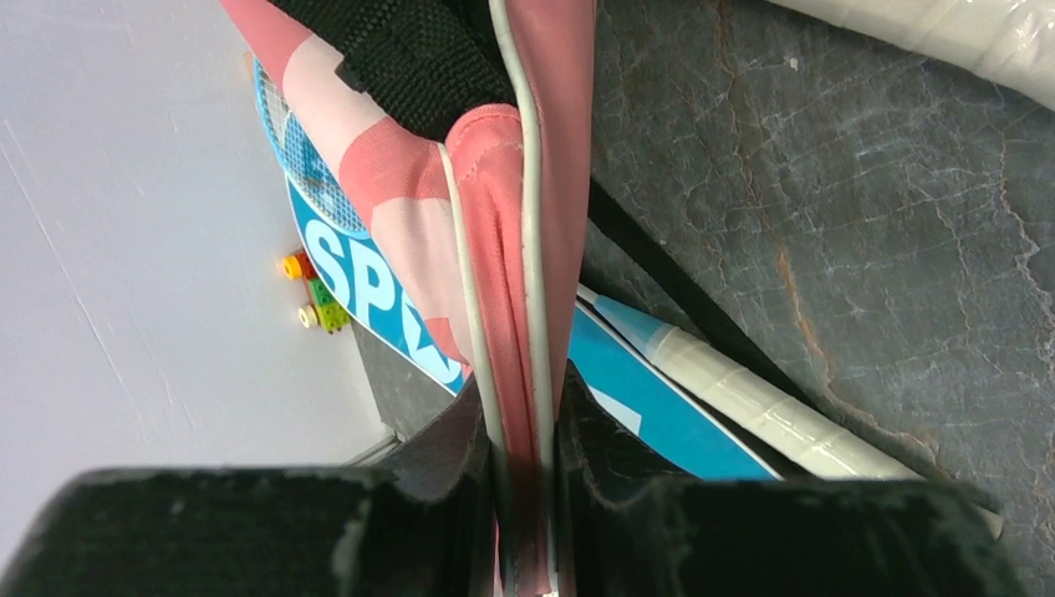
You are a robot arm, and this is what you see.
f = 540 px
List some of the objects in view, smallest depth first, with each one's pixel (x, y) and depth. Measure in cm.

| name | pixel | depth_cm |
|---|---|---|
| black strap | [427, 64] | 9.8 |
| black strap | [613, 222] | 31.1 |
| colorful toy block vehicle | [322, 310] | 64.1 |

